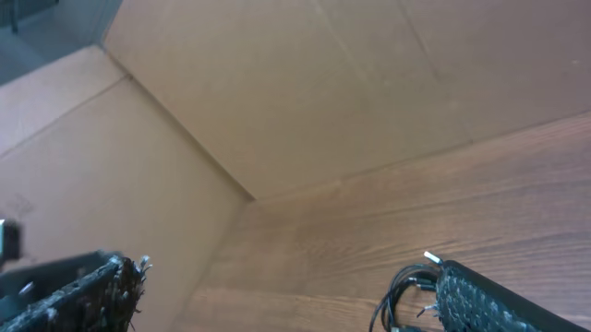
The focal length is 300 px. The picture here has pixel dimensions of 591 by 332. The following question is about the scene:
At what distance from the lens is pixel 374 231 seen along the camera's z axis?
681 mm

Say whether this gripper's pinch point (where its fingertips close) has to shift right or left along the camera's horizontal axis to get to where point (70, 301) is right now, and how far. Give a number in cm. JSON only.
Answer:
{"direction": "left", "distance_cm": 4.9}

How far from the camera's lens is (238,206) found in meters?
1.262

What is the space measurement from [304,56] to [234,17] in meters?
0.188

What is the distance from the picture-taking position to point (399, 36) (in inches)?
22.89

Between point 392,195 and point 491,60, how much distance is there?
0.345 m

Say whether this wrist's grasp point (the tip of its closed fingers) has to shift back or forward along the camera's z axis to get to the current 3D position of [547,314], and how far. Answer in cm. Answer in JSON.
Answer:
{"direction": "back", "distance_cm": 3.3}

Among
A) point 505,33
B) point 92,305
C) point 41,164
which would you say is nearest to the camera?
point 92,305

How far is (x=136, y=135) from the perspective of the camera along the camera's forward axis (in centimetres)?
104.8

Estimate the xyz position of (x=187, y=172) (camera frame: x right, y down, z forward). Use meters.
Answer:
(-0.399, 0.033, 1.139)

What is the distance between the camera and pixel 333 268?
0.681 m

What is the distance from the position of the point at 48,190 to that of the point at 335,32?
87.6 centimetres

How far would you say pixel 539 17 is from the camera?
479mm

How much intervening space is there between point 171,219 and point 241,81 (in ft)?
1.826

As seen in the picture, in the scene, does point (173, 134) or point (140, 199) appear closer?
point (140, 199)

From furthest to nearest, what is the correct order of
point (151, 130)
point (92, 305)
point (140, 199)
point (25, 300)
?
1. point (151, 130)
2. point (140, 199)
3. point (25, 300)
4. point (92, 305)

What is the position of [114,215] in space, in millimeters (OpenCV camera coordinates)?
(-558, 159, 927)

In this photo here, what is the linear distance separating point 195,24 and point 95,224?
0.650 metres

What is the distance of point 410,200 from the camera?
2.223ft

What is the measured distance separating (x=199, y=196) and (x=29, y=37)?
149.35 inches

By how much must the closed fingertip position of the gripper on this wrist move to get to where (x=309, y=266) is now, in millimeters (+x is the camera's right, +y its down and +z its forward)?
(42, 218, 642)

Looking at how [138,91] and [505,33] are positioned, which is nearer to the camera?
[505,33]

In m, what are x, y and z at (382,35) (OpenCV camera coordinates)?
(0.179, -0.257, 0.593)

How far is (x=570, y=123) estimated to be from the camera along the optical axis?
1.805ft

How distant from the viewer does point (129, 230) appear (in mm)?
947

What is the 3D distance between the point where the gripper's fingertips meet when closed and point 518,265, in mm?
498
